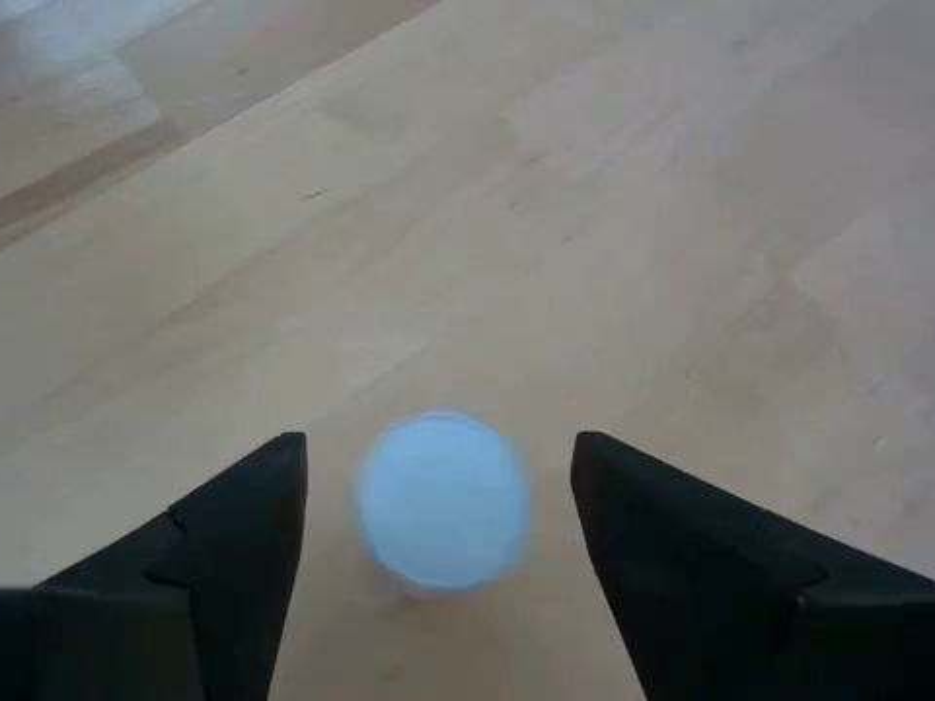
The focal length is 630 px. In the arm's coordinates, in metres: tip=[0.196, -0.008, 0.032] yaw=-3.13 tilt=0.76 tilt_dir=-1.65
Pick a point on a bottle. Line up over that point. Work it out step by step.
Bottle: at (443, 499)
Going straight down, the gripper lands at: (438, 466)
Error right in the picture ≈ -0.001 m
Error up in the picture ≈ -0.008 m
Picture right, in the arm's axes = (cos(yaw), sin(yaw)) = (cos(-3.13), sin(-3.13)) = (-1.000, -0.012)
Picture up, in the arm's axes = (-sin(yaw), cos(yaw)) = (0.012, -1.000)
Move = error right × picture right + error up × picture up = -0.001 × (-1.000, -0.012) + (-0.008) × (0.012, -1.000) = (0.001, 0.008) m
Target = tip + move = (0.196, -0.008) + (0.001, 0.008) = (0.197, 0.000) m
Distance to move = √(0.001² + 0.008²) = 0.008 m
Lined up to begin with (within 0.02 m)? 0.008 < 0.02, so yes
